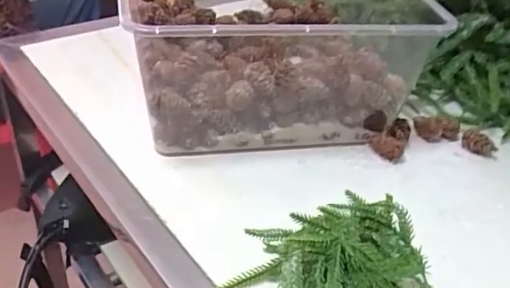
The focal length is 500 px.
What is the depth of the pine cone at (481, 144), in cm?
54.3
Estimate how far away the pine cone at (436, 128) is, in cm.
55.8
